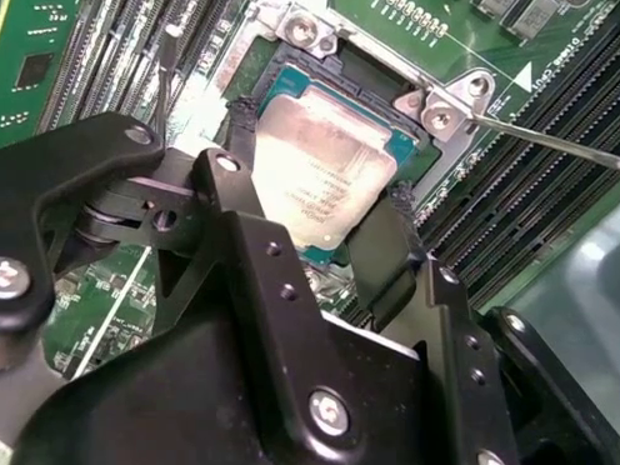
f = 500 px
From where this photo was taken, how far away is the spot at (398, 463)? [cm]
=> Around 7.1 cm.
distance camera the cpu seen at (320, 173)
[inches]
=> About 5.7 in.
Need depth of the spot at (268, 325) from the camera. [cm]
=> The spot at (268, 325) sits about 7.0 cm away.
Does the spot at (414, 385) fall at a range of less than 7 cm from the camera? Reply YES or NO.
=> NO
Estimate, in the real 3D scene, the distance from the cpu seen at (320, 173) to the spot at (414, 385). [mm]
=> The distance is about 74 mm.
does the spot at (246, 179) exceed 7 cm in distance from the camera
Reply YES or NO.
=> YES
